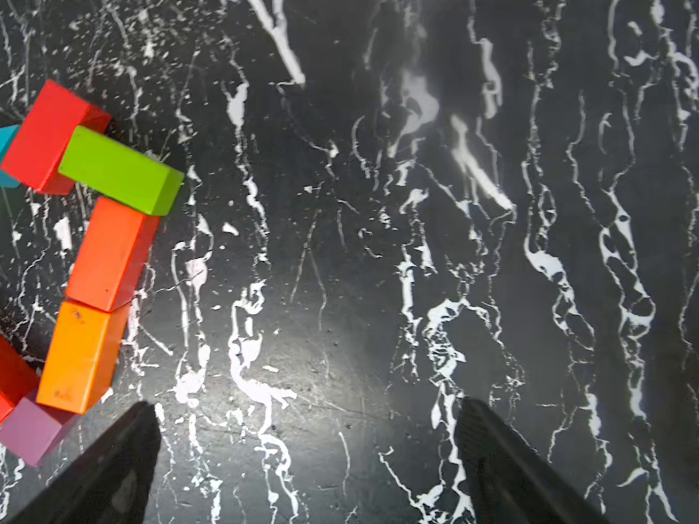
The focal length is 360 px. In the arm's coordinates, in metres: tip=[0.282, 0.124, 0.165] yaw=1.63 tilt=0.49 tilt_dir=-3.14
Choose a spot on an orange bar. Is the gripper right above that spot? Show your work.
Orange bar: pixel (81, 357)
Going straight down, the gripper lands at: (314, 299)
Error right in the picture ≈ -0.141 m
Error up in the picture ≈ -0.027 m
Picture right, in the arm's axes = (cos(yaw), sin(yaw)) = (cos(1.63), sin(1.63)) = (-0.059, 0.998)
Picture up, in the arm's axes = (-sin(yaw), cos(yaw)) = (-0.998, -0.059)
Move = error right * picture right + error up * picture up = -0.141 * (-0.059, 0.998) + (-0.027) * (-0.998, -0.059) = (0.035, -0.139) m
Goal = tip + move = (0.282, 0.124) + (0.035, -0.139) = (0.317, -0.015) m
Length of the move = sqrt(0.035^2 + (-0.139)^2) = 0.143 m
Lined up (within 0.02 m)? 0.143 >= 0.02, so no
